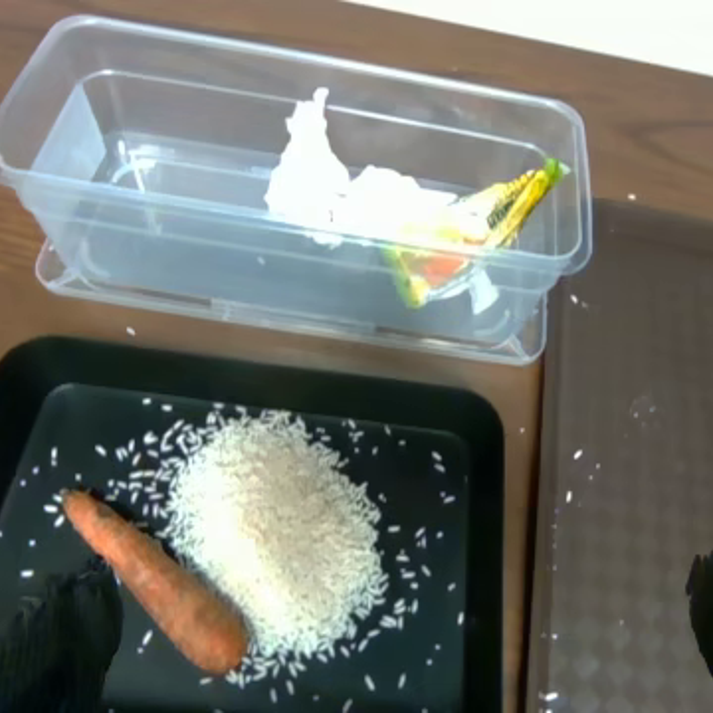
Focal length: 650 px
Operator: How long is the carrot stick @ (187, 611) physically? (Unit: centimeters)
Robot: Probably 12.5 cm.
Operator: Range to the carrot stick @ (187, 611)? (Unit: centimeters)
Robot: It's roughly 30.0 cm from the lens.
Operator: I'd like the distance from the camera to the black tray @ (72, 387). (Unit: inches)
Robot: Roughly 14.6 in from the viewpoint.
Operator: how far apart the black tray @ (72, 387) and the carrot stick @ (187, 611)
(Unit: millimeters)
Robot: I get 154 mm.
